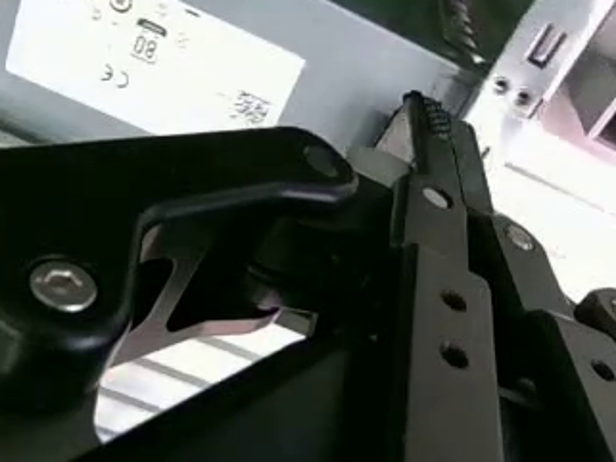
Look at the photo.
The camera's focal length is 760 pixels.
Q1. Range to pixel column 240, row 150 (cm)? Round it.
A1. The camera is 11 cm from pixel column 240, row 150.

Q2. Is the separation between pixel column 43, row 328 and the camera under 4 cm? Yes or no?
A2. no

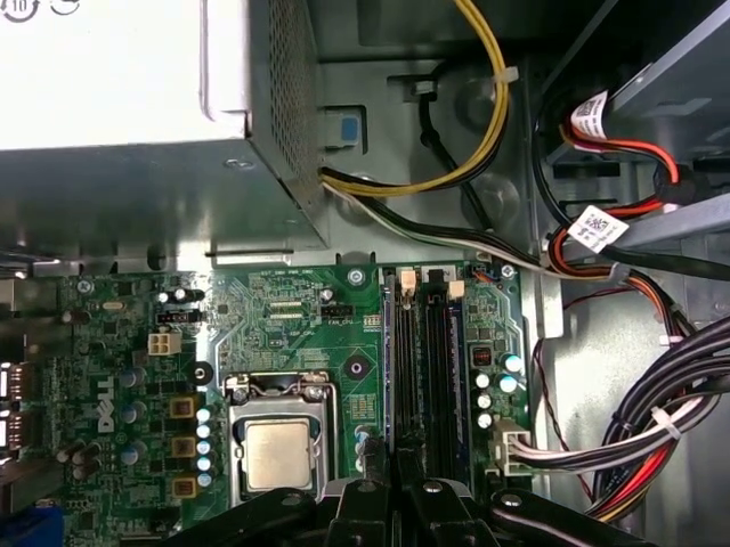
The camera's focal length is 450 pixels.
Q3. Range to pixel column 408, row 368 (cm)? Round it.
A3. The camera is 21 cm from pixel column 408, row 368.

Q4. Is the separation between pixel column 639, row 226 and the camera under 7 cm? Yes or no?
A4. no

